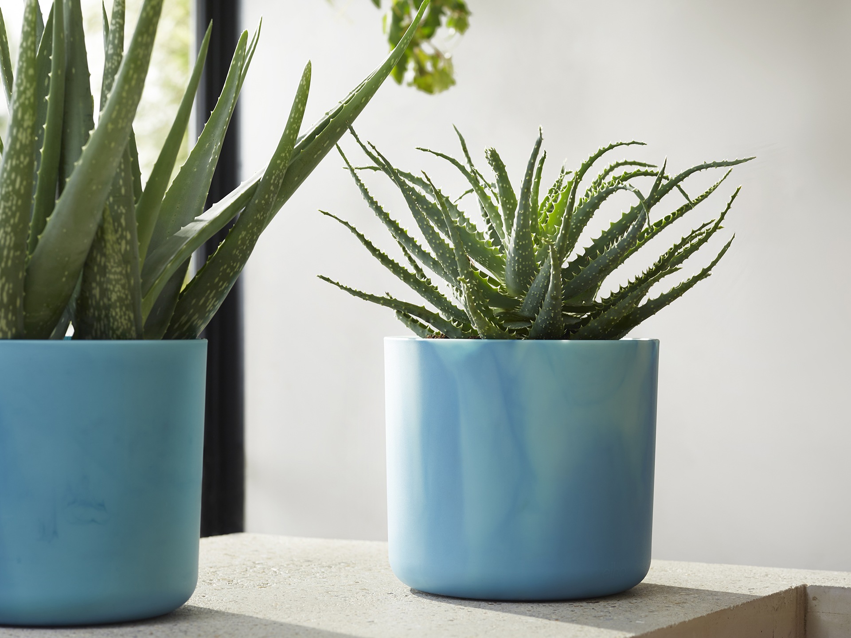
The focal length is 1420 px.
Prompt: Looking at this photo, what's the depth of the aloe plant at pixel <534, 248>?
1) 33.9 cm 2) 129.9 cm 3) 53.0 cm 4) 83.0 cm
Response: 4

Prompt: Please estimate how far the aloe plant at pixel <534, 248> lies from the light blue ceramic planter at pixel <520, 466>.
1) 12.8 cm 2) 6.0 cm
Response: 1

Prompt: Next, the distance between the spiky aloe leaf at pixel <239, 235> and the point at <455, 409>.
1) 10.3 cm 2) 15.7 cm 3) 6.8 cm 4) 4.5 cm
Response: 2

Prompt: Say the depth of the light blue ceramic planter at pixel <520, 466>.
1) 321.2 cm 2) 40.1 cm 3) 80.2 cm 4) 160.6 cm
Response: 3

Prompt: How much distance lies between the point at <620, 445> and the point at <527, 499>, point to point?
1) 4.5 cm 2) 9.6 cm 3) 6.5 cm
Response: 3

